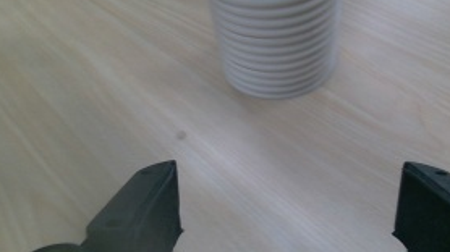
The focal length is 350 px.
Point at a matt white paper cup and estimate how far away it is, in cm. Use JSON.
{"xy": [275, 5], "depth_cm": 16.0}
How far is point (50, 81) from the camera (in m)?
0.243
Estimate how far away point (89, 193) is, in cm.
18.3
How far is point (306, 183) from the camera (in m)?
0.172
